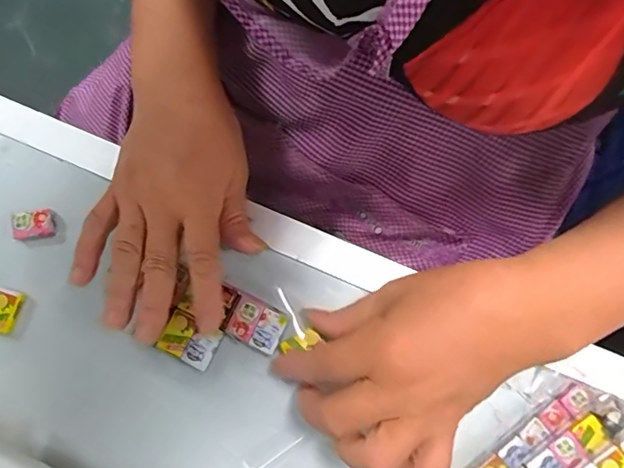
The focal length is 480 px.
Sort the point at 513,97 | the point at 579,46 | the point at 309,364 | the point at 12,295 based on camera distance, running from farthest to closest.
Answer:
1. the point at 12,295
2. the point at 309,364
3. the point at 513,97
4. the point at 579,46

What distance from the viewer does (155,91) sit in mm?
285

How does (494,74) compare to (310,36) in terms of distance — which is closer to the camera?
(494,74)

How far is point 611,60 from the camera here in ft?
0.633

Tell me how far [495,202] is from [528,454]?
154mm

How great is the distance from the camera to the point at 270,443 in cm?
28.9

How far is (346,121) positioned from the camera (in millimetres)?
315

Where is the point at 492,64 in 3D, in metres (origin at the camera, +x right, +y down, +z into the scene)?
(0.076, -0.072, 0.203)

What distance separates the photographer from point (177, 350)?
28.8 centimetres

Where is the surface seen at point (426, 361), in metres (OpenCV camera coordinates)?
(0.055, 0.061, 0.235)

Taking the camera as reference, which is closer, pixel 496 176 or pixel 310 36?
pixel 310 36

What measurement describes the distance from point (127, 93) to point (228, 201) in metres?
0.190

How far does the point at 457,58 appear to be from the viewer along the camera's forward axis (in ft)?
0.685

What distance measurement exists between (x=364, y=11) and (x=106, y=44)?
3.807ft

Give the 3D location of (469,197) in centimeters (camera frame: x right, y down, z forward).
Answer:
(10.5, -2.5, 32.5)

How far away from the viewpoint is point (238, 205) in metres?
0.295

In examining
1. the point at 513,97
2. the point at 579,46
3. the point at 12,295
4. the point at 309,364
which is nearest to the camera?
the point at 579,46

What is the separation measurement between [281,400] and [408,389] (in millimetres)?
91

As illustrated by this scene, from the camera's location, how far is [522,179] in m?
0.323

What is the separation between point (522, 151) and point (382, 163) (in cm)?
8.7

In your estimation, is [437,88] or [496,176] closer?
[437,88]

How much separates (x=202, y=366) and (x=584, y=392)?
0.231 meters

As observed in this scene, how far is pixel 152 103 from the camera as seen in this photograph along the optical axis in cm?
28.3
